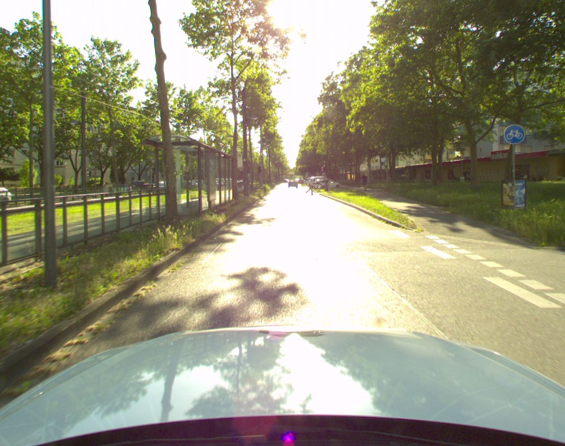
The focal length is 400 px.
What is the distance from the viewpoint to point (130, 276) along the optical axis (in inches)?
232

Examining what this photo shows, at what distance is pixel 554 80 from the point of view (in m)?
21.8

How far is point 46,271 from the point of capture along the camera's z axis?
5717 millimetres

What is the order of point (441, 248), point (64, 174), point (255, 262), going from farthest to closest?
point (64, 174), point (441, 248), point (255, 262)

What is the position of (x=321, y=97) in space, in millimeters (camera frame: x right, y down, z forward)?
(6174, -19639, 60474)

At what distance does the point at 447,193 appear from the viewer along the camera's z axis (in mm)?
21600

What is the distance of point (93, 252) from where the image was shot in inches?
274

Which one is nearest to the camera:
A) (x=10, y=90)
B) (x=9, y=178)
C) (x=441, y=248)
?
(x=441, y=248)

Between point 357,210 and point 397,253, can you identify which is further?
point 357,210

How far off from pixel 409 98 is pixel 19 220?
86.0 ft

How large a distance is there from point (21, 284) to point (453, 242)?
332 inches

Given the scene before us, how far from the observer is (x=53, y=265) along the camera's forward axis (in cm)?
594

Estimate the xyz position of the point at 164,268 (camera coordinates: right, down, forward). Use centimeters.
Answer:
(-200, 74, 687)

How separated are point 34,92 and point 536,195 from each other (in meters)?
27.0

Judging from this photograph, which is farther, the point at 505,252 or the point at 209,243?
the point at 209,243

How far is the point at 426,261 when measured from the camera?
7246 mm

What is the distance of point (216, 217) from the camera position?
13261 mm

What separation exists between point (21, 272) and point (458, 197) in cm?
1712

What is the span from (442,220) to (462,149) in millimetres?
44307

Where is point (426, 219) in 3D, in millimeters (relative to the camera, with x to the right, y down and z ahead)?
(4693, -133, 12909)

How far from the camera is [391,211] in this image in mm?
15102

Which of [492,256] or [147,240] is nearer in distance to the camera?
[492,256]

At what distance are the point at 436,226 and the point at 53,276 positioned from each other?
10.3 m
